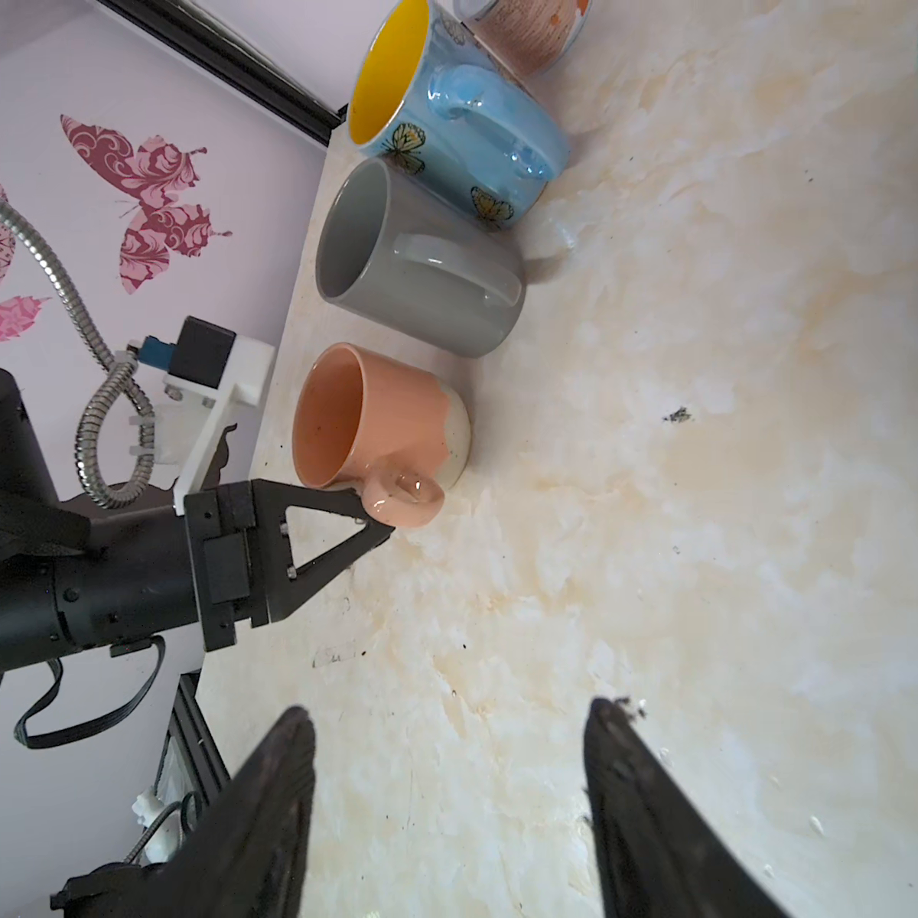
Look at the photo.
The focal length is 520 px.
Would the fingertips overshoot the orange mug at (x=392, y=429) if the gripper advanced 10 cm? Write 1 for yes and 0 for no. 0
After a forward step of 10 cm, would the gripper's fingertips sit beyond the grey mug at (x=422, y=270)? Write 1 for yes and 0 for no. 0
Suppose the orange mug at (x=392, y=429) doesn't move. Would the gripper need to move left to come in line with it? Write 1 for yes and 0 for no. 1
